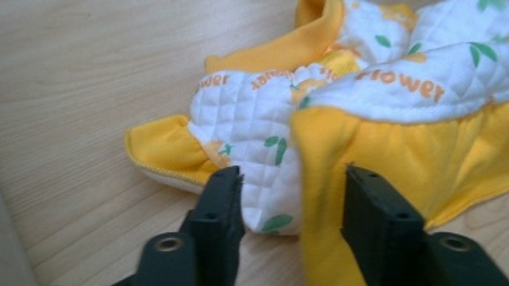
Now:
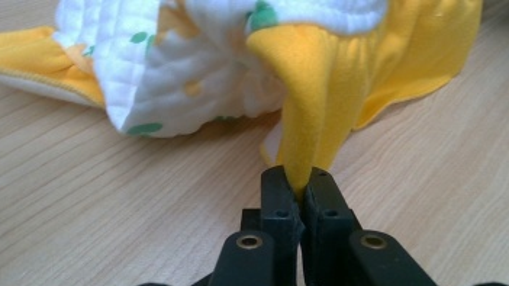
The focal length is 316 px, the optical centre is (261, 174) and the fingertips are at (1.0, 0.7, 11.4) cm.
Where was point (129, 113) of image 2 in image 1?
[262, 213]
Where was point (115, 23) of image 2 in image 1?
[250, 125]
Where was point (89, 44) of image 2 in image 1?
[224, 142]
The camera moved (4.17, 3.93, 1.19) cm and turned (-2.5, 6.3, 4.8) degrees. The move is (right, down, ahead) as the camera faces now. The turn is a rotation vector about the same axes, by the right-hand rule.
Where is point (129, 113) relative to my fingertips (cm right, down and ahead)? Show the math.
Same point in image 1: (262, 213)
Lens distortion: small
Without the rotation = (262, 213) rotated by (2.5, -6.3, -4.8) degrees = (230, 200)
Parallax in x = 230 − 129 = 101 px
Pixels from centre = 230 − 261 = -31 px
Depth = (focal length × move right − pixels from centre × move ahead) ÷ parallax = (316 × 4.17 − (-31) × 1.19) ÷ 101 = (1317.72 − (-36.89)) ÷ 101 = 1354.61 ÷ 101 = 13.4 cm
Right of the camera = (x − centre x) × depth ÷ focal length = (129 − 261) × 13.4 ÷ 316 = -5.6 cm
Down from the camera = (y − centre y) × depth ÷ focal length = (113 − 174) × 13.4 ÷ 316 = -2.6 cm
Offset = (right, down, depth) − fingertips = (-5.6, -2.6, 13.4) − (1.0, 0.7, 11.4) = (-6.6, -3.3, 2.0) cm
Would closing now pinch that exact spot? no
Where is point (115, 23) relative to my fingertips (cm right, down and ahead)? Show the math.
Same point in image 1: (250, 125)
Lens distortion: small
Without the rotation = (250, 125) rotated by (2.5, -6.3, -4.8) degrees = (210, 113)
Parallax in x = 210 − 115 = 95 px
Pixels from centre = 210 − 261 = -51 px
Depth = (focal length × move right − pixels from centre × move ahead) ÷ parallax = (316 × 4.17 − (-51) × 1.19) ÷ 95 = (1317.72 − (-60.69)) ÷ 95 = 1378.41 ÷ 95 = 14.5 cm
Right of the camera = (x − centre x) × depth ÷ focal length = (115 − 261) × 14.5 ÷ 316 = -6.7 cm
Down from the camera = (y − centre y) × depth ÷ focal length = (23 − 174) × 14.5 ÷ 316 = -6.9 cm
Offset = (right, down, depth) − fingertips = (-6.7, -6.9, 14.5) − (1.0, 0.7, 11.4) = (-7.7, -7.6, 3.1) cm
Would closing now pinch that exact spot? no
